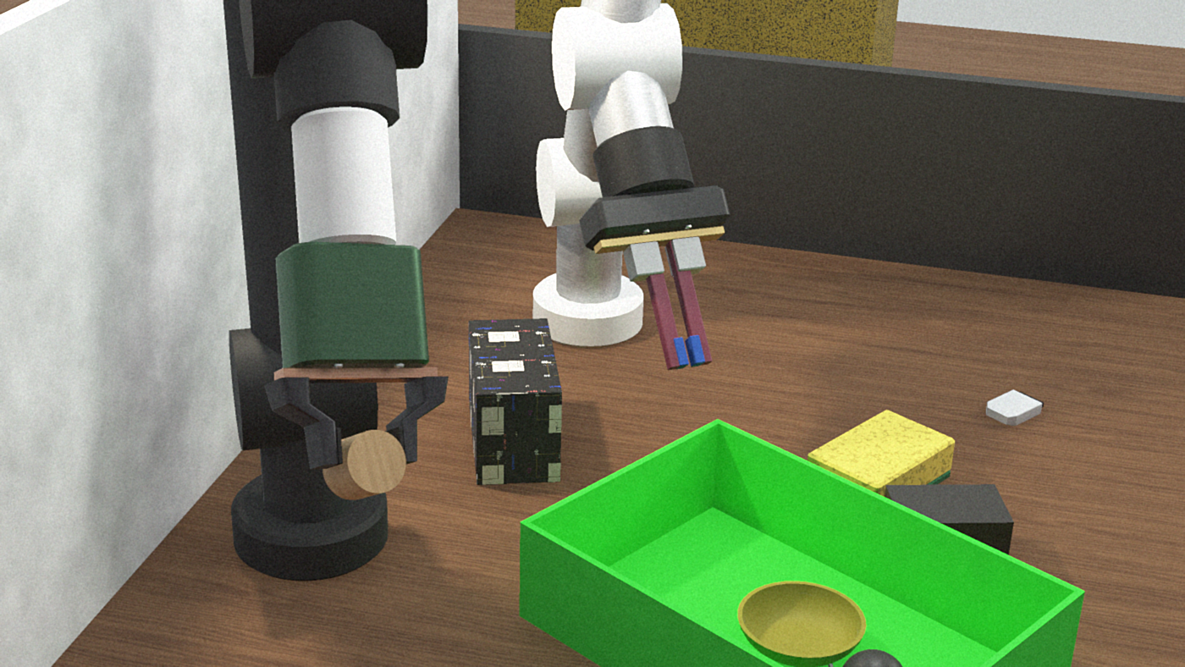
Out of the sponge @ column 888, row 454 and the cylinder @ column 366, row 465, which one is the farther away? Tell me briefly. The sponge, by depth.
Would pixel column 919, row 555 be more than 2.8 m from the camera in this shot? No.
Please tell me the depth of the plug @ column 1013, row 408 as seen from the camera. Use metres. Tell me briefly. Maybe 1.4 m.
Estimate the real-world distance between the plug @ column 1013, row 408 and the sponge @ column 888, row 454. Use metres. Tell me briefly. About 0.2 m, straight-line.
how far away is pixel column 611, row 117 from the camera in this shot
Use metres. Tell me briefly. Around 1.3 m.
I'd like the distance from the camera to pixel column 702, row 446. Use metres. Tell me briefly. I'd estimate 1.2 m.
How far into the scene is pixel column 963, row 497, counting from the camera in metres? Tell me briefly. 1.2 m, roughly.
